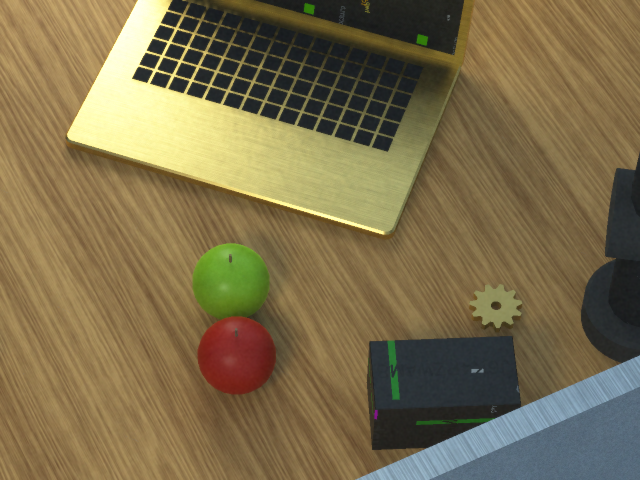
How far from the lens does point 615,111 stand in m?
2.224

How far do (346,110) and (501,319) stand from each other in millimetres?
275

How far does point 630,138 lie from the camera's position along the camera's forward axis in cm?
220.5

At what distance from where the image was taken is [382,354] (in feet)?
6.475

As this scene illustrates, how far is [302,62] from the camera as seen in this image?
7.344ft

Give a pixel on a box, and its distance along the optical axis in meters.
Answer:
(438, 388), 1.954 meters

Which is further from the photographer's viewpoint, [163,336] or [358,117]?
[358,117]

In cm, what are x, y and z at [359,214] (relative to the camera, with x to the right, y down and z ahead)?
(3.7, -2.4, 213.2)

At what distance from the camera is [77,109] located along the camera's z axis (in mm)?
2214

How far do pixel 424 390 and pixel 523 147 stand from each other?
0.344 metres

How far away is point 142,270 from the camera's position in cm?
210.5

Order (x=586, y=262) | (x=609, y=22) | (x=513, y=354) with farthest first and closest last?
(x=609, y=22) > (x=586, y=262) > (x=513, y=354)

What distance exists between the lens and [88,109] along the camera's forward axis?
219.9 cm

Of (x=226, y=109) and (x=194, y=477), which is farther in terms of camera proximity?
(x=226, y=109)

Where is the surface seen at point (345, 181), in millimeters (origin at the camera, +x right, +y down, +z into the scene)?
(24, -55, 2154)

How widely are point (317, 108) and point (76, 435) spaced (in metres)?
0.418

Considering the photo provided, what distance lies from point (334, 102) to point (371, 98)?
0.120ft

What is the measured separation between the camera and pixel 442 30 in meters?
2.223
